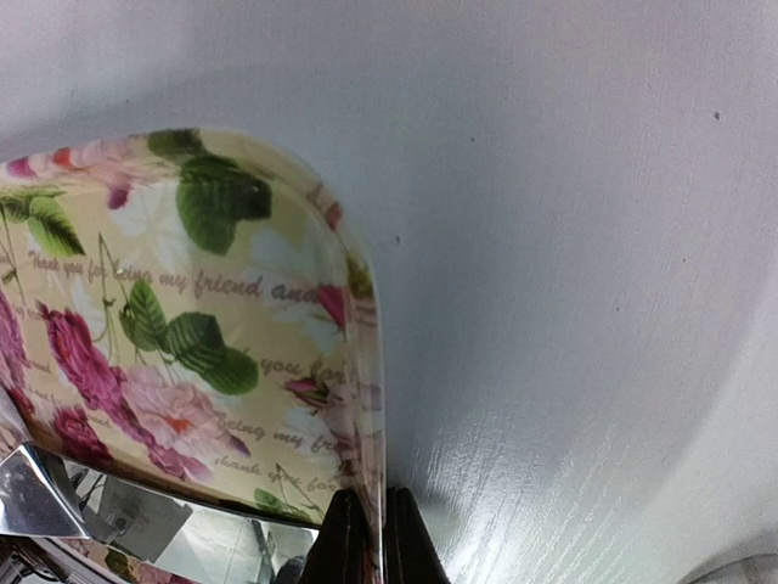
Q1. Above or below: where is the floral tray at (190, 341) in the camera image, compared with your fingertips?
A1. Above

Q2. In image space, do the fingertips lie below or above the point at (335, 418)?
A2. Below

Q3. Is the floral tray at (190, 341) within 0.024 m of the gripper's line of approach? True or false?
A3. False

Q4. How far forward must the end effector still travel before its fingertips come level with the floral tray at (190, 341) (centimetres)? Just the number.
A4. 0.9

